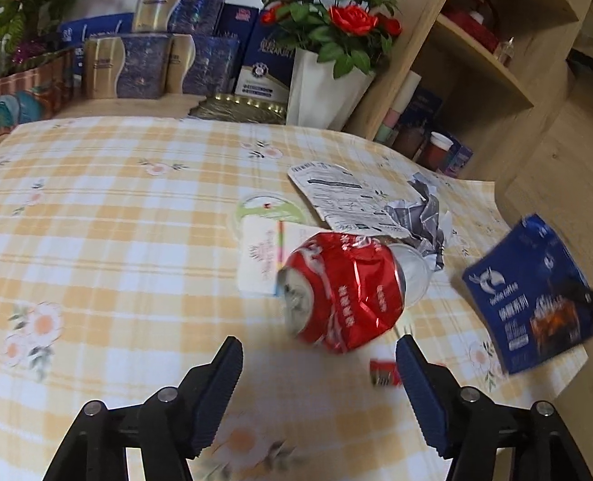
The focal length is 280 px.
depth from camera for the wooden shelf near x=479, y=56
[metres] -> around 0.432 metres
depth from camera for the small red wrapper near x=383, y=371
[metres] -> around 0.207 metres
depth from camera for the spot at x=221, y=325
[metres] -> around 0.199 metres
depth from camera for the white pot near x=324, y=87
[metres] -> around 0.489 metres
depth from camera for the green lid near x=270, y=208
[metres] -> around 0.288 metres
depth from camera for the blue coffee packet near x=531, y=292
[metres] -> around 0.209 metres
